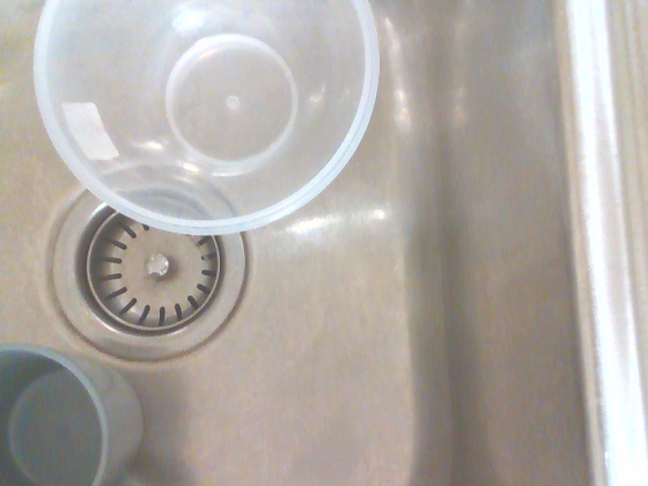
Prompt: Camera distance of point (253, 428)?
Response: about 33.4 cm

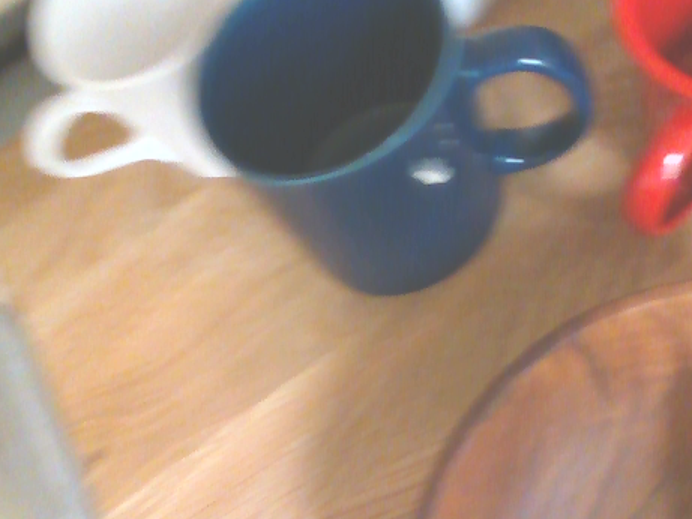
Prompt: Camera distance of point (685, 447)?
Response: about 27.0 cm

